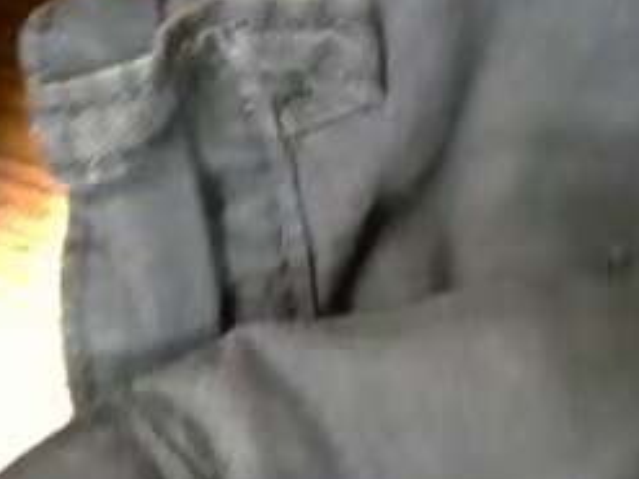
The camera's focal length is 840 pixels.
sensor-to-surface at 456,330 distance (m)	0.102
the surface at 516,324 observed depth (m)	0.102
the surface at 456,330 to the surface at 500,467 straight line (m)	0.018
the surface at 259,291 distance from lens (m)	0.104
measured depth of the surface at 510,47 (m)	0.105
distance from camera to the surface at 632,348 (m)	0.102
